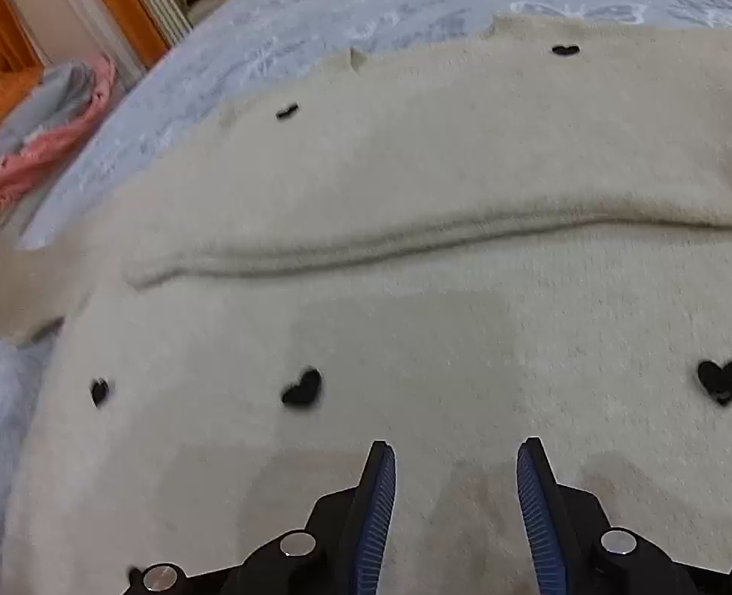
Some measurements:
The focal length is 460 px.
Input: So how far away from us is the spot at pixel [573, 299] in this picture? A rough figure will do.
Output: 17 centimeters
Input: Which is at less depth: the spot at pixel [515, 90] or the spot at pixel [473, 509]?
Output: The spot at pixel [473, 509]
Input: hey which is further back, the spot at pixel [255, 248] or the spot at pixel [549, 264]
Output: The spot at pixel [255, 248]
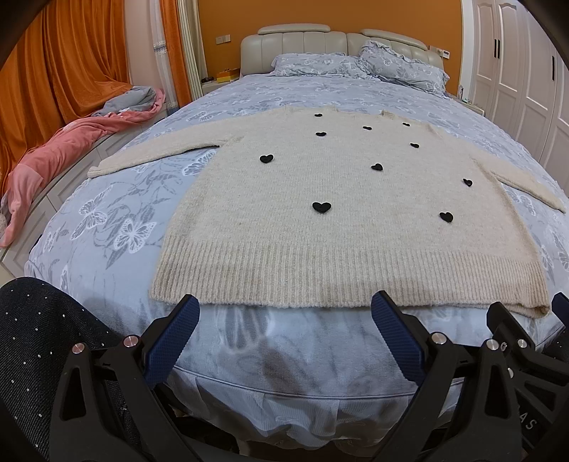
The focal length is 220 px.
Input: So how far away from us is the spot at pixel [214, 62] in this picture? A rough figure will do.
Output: 176 centimeters
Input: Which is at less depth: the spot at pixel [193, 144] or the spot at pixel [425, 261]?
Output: The spot at pixel [425, 261]
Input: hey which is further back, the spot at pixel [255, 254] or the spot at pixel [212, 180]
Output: The spot at pixel [212, 180]
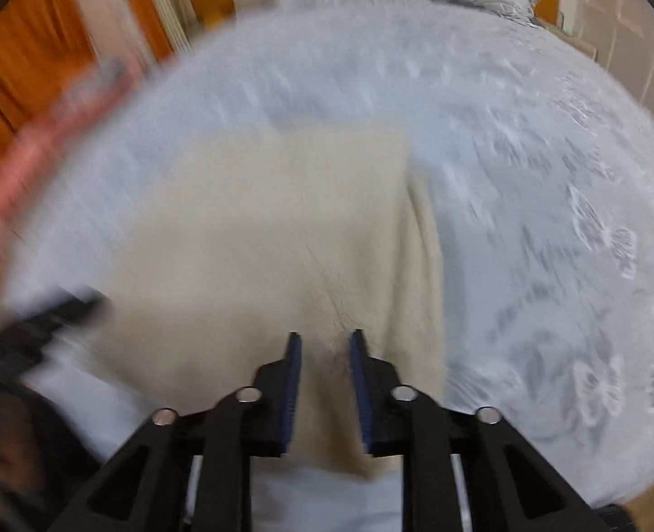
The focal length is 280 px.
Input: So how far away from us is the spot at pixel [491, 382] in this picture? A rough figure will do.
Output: 16 centimeters
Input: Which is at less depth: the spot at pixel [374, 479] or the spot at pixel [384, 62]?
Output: The spot at pixel [374, 479]
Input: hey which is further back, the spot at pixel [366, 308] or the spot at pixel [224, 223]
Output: The spot at pixel [224, 223]
